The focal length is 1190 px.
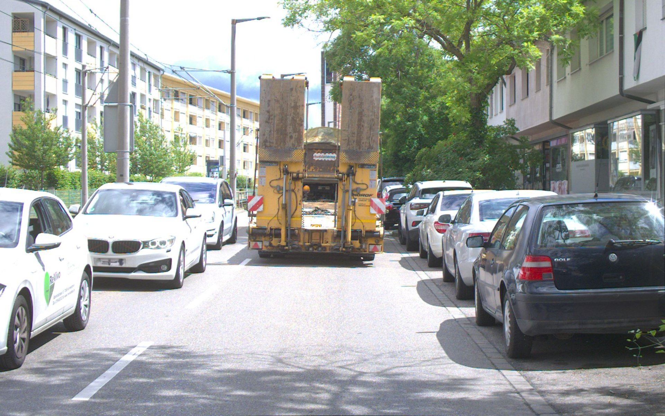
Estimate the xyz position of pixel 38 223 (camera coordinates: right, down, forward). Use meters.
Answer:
(-2.57, 0.18, 10.45)

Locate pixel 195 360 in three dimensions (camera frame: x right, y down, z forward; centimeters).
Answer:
(-118, 137, 1043)

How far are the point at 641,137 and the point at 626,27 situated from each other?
118 inches

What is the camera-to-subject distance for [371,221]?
2168 centimetres

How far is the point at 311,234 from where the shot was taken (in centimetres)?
2182

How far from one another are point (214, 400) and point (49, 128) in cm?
6699

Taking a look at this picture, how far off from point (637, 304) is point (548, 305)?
75 cm

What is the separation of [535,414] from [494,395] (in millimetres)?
728

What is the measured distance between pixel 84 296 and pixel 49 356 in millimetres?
1284

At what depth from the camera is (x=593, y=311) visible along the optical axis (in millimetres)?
9640

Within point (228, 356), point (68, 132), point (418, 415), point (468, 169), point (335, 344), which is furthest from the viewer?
point (68, 132)

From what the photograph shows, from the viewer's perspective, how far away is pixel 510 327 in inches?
446

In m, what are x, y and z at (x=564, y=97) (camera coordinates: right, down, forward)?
(7.92, -3.56, 40.14)

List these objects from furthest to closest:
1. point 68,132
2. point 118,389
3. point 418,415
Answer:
point 68,132 → point 118,389 → point 418,415

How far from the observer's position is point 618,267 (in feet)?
32.8

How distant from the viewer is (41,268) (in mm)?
10006

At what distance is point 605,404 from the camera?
8653 millimetres

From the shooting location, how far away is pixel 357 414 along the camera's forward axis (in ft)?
26.9

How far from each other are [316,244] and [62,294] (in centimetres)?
1132

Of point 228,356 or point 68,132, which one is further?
point 68,132

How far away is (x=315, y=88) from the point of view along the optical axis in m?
21.5

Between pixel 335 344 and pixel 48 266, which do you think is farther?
pixel 335 344

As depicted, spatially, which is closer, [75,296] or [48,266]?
[48,266]
